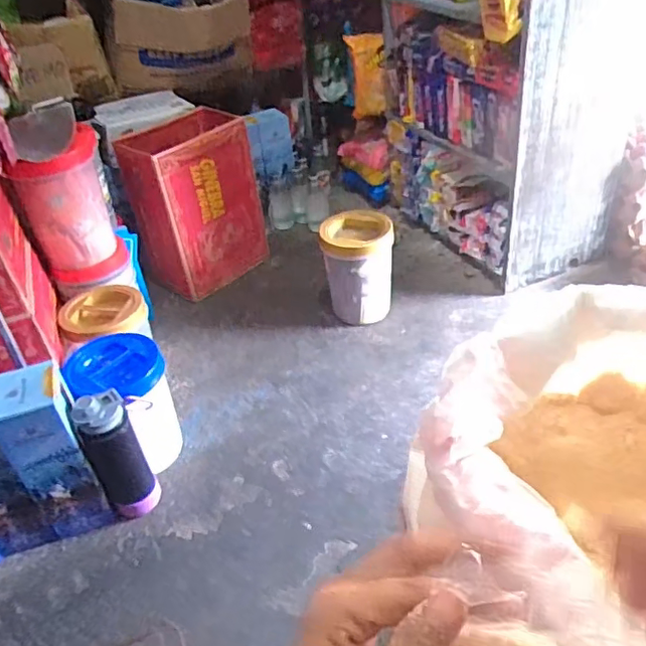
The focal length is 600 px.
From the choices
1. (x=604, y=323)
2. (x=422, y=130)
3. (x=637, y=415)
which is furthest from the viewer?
(x=422, y=130)

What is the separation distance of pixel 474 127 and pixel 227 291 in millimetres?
778

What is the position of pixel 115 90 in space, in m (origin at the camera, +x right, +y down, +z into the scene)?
(-0.556, -0.623, 1.592)

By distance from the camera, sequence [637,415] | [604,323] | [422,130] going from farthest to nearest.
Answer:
[422,130]
[637,415]
[604,323]

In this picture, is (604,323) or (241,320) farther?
(241,320)

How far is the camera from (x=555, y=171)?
1354 mm

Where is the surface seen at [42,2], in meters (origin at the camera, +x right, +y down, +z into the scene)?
(-0.657, -0.751, 1.396)

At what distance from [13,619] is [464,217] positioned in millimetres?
1311

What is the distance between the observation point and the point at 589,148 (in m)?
1.360

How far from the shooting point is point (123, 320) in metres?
1.203

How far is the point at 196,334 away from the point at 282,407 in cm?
31.7

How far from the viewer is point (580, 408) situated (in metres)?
0.629

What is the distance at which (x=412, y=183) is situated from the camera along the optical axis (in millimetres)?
1741

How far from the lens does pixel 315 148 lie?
2.000 metres

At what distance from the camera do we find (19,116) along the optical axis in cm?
100.8

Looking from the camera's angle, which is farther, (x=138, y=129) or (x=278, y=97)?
(x=278, y=97)

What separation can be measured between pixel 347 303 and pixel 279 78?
82.6 centimetres

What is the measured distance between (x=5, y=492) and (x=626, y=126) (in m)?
1.512

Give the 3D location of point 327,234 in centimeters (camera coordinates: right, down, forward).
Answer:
(1.0, -20.2, 136.8)

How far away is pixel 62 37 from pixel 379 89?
82.6 cm

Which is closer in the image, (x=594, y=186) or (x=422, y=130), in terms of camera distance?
(x=594, y=186)

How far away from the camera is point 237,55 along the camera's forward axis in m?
1.705

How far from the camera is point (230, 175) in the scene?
1.516 meters
